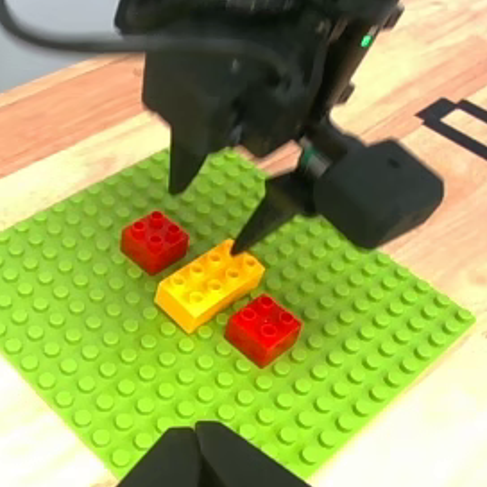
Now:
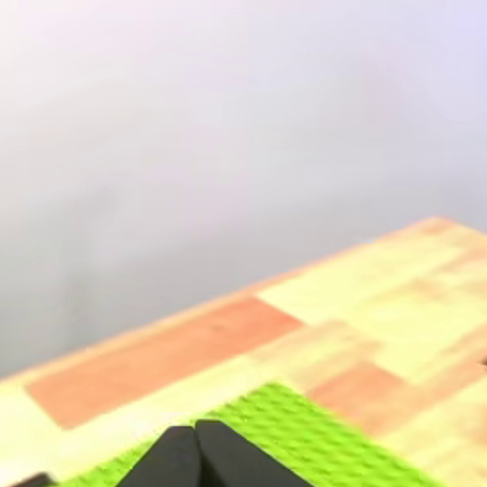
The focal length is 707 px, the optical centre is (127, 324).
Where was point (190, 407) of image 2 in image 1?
[114, 162]
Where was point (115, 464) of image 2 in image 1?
[32, 225]
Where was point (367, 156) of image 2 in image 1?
out of view
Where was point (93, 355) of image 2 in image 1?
[4, 103]
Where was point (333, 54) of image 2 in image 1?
out of view
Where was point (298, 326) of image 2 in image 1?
hidden
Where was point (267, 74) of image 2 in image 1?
out of view
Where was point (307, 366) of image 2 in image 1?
hidden
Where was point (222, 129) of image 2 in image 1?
out of view
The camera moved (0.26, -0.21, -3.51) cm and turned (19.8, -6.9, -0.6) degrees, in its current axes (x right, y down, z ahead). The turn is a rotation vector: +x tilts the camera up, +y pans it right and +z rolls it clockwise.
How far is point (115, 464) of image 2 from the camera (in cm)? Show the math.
In image 1: (32, 225)
Lens distortion: small
With the camera's turn undone = (32, 225) rotated by (-19.8, 6.9, 0.6) degrees = (118, 472)
Shift in y = 472 - 464 = 8 px, too small to triangulate
Estimated depth ≈ 51.5 cm
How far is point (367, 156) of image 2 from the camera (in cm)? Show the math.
In image 1: out of view, so can't triangulate
Estimated depth ≈ 160.3 cm
